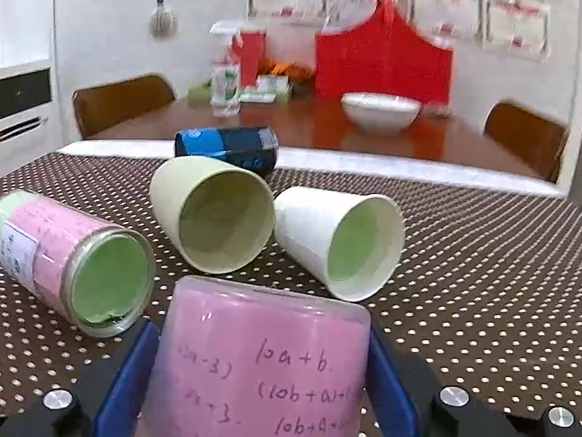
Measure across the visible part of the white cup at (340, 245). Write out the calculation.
True size ≈ 9.1 cm
Edges: (277, 239), (401, 251)
Apparent size = √((401 - 277)² + (251 - 239)²) = 125 px
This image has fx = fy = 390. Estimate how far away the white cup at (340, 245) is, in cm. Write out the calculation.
Distance = focal length · true size / apparent size = 390 · 9.1 / 125 = 28.4 cm
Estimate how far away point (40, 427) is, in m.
0.055
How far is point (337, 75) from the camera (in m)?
1.075
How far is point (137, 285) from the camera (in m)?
0.230
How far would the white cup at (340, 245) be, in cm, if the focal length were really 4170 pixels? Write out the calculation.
Distance = focal length · true size / apparent size = 4170 · 9.1 / 125 = 303.6 cm
